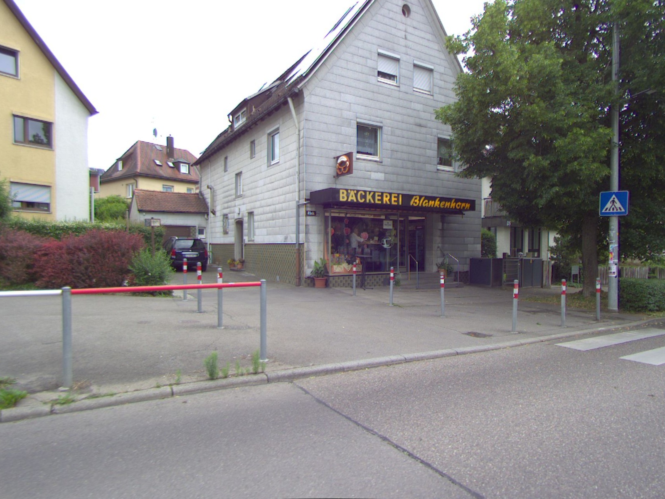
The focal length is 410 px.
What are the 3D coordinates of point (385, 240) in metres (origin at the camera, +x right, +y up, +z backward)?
(2.07, 0.31, -15.87)

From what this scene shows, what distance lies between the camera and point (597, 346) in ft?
22.0

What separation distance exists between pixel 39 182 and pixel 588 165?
69.4ft

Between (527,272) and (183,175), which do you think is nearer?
(527,272)

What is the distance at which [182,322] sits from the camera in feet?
23.2

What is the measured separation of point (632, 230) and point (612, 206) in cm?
294

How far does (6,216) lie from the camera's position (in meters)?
11.9

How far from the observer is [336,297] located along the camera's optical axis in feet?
35.7

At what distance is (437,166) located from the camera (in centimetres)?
1675

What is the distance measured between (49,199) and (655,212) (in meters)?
23.2

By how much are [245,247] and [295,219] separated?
539 centimetres

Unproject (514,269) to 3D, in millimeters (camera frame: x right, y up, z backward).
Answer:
(7975, -830, -17930)

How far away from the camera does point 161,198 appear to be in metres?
23.2

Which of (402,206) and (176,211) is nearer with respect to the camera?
(402,206)

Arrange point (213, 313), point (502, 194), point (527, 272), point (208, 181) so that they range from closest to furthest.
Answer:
point (213, 313) → point (502, 194) → point (527, 272) → point (208, 181)

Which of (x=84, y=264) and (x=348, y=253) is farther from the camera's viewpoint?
(x=348, y=253)

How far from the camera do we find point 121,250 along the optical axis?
34.2ft

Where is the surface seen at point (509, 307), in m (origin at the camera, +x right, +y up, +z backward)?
(4.53, -1.42, -10.44)

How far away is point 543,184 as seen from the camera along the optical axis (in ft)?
34.6

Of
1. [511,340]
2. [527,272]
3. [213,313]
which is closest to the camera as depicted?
[511,340]

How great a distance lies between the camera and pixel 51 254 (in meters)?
10.1

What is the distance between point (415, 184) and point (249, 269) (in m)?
7.77

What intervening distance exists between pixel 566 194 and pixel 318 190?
689 centimetres
